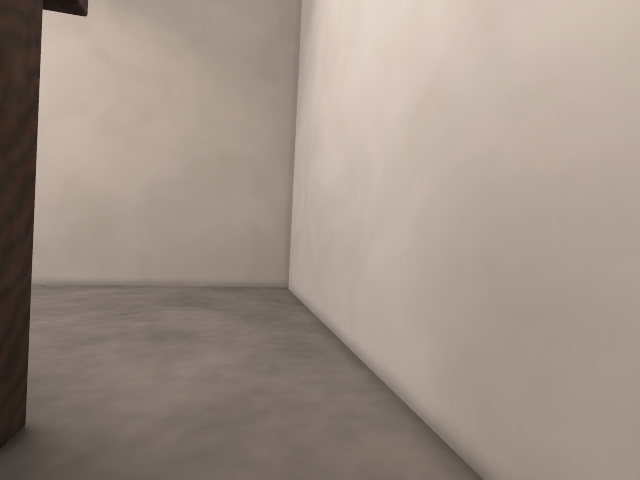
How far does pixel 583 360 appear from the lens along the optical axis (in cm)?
32.3

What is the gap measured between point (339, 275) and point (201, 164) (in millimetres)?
1169

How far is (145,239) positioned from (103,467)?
154.0cm

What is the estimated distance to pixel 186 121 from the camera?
184.7 centimetres

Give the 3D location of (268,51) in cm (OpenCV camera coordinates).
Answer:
(-27.8, -101.6, 193.9)

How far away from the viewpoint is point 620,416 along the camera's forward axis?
0.291 metres

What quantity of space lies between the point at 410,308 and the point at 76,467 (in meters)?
0.515

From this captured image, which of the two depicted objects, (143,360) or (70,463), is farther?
(143,360)

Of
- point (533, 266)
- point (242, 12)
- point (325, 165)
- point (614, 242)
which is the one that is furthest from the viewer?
point (242, 12)

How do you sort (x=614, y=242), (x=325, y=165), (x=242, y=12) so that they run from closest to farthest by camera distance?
(x=614, y=242), (x=325, y=165), (x=242, y=12)

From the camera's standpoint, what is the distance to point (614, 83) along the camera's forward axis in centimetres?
30.7

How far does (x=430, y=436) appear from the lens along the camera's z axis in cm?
53.1

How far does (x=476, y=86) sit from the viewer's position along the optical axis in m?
0.485

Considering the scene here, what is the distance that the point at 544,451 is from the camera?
0.358 meters

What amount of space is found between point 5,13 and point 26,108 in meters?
0.107

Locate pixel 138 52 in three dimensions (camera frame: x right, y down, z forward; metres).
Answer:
(-0.902, -0.931, 1.787)

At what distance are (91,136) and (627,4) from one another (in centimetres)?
201.1

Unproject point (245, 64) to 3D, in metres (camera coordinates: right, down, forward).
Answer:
(-0.396, -0.933, 1.912)

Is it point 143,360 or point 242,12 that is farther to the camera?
point 242,12

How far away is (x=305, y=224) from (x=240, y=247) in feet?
1.700

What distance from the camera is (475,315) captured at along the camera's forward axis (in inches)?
18.37

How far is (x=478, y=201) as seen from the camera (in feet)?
1.544

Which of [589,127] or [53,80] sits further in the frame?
[53,80]
